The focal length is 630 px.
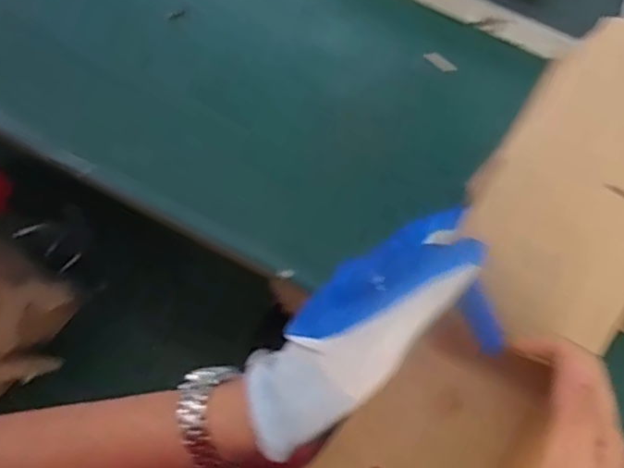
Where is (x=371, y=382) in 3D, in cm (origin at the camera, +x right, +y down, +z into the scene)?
(3.1, 7.4, 31.1)

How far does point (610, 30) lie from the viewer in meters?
0.52

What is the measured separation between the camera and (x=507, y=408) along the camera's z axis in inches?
13.72

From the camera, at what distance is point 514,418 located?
34.7 centimetres

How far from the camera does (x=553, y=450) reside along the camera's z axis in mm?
292

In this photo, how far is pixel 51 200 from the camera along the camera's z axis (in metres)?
1.50

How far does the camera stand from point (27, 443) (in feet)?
1.11

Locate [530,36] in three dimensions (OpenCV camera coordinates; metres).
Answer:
(0.240, -0.215, 0.666)

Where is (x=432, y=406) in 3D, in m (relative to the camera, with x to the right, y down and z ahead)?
(0.071, 0.101, 0.358)

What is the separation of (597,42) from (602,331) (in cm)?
25.4

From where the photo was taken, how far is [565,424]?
11.47 inches

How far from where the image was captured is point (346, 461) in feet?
1.17

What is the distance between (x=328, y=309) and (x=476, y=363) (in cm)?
10.1

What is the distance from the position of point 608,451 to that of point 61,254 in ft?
4.54

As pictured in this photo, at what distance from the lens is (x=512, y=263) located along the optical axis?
0.47 m

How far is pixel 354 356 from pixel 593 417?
0.400ft
